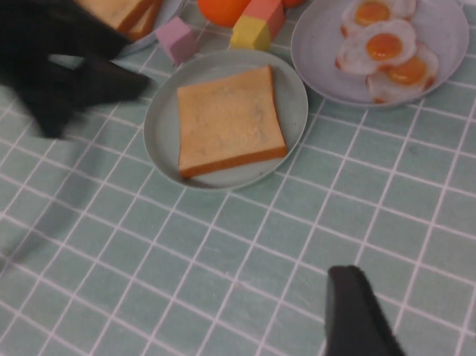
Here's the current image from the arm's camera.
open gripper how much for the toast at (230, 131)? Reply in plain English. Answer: The toast at (230, 131) has a width of 0.105 m.
